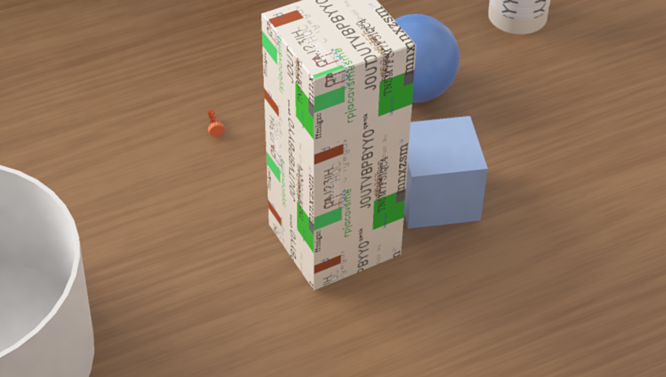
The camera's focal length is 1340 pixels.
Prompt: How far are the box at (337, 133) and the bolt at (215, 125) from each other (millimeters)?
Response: Looks like 210 mm.

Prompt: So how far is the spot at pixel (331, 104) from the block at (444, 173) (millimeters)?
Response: My estimate is 148 mm.

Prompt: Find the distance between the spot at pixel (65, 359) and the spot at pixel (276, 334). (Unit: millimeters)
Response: It's about 144 mm.

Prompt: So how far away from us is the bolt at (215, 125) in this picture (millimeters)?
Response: About 996 mm from the camera.

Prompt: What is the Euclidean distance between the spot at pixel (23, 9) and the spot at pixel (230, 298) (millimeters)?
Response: I get 356 mm.

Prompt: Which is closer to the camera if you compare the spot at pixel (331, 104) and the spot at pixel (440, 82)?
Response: The spot at pixel (331, 104) is closer.

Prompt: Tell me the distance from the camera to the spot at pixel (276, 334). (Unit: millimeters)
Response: About 878 mm.

